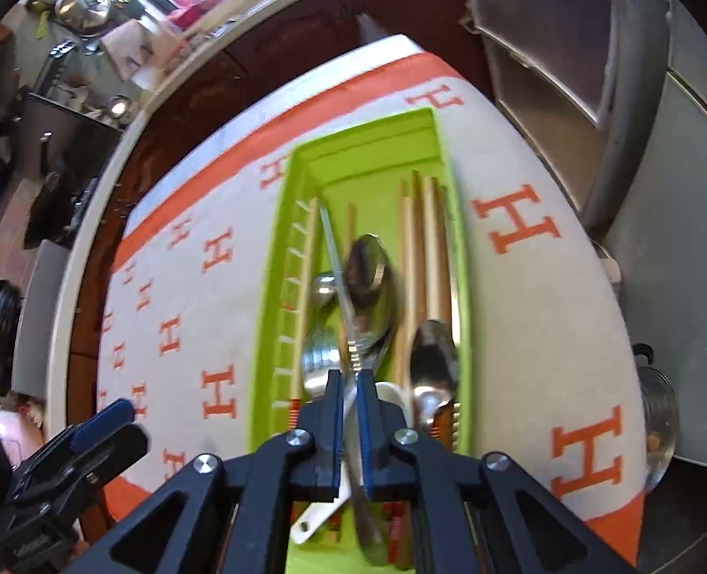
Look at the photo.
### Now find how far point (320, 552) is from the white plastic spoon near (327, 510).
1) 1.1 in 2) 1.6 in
2

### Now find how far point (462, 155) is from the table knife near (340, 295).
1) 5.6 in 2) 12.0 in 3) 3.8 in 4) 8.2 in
1

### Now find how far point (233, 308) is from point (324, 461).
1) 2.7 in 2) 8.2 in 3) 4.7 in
2

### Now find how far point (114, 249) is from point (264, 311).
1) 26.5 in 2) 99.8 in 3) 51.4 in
1

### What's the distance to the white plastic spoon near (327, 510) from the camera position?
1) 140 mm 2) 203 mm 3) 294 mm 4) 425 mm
1

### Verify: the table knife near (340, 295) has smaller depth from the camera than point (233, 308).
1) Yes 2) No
1

